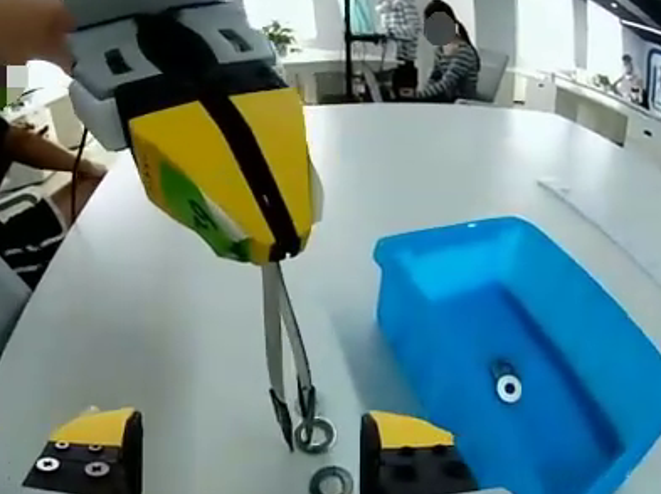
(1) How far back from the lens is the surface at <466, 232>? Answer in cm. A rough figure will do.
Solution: Looks like 21 centimetres.
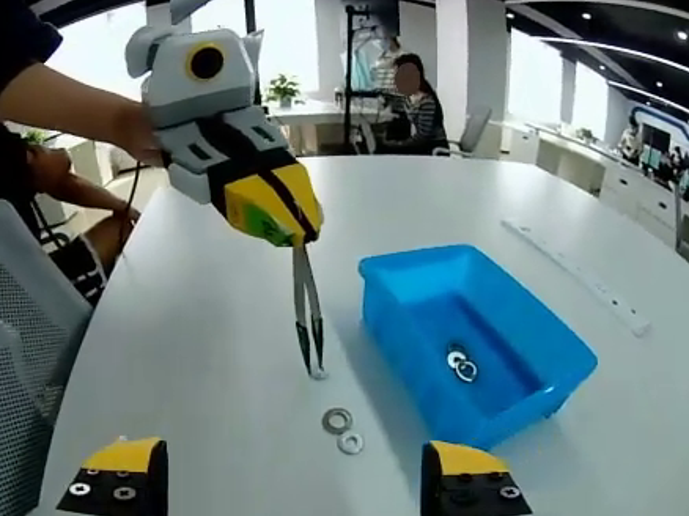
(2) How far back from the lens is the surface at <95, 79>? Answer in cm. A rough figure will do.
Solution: Looks like 289 centimetres.
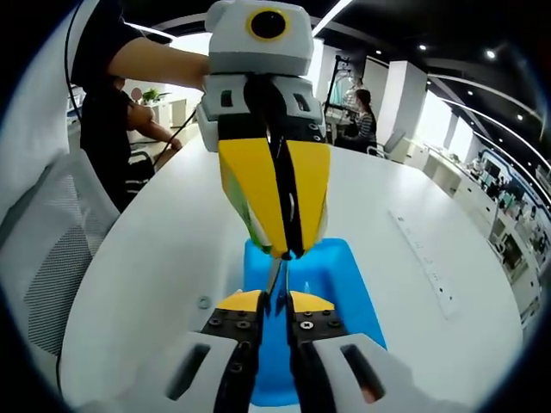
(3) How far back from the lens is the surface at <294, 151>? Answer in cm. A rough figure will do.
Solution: Looks like 7 centimetres.
